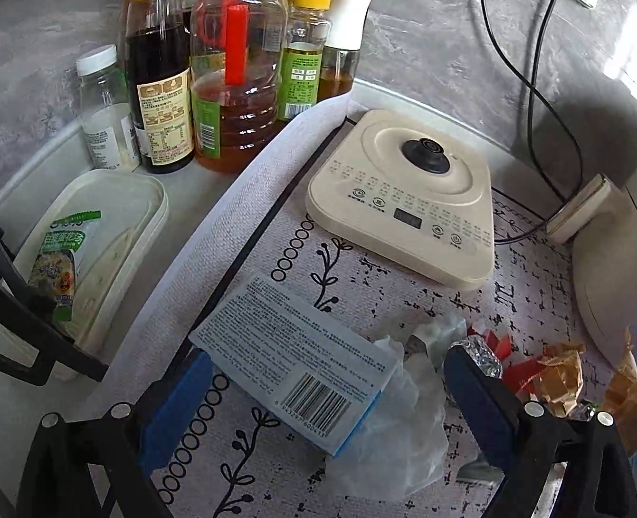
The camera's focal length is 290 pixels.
the surface at x=268, y=436 observed depth:
14.6 centimeters
distance from camera to the surface at x=502, y=410:
6.4 centimeters
front-most of the surface at x=137, y=243, the surface at x=418, y=500:
the surface at x=418, y=500
estimated depth of the surface at x=303, y=313:
16.4 centimeters
distance between the surface at x=268, y=436 and the surface at x=466, y=223:
23.0 centimeters
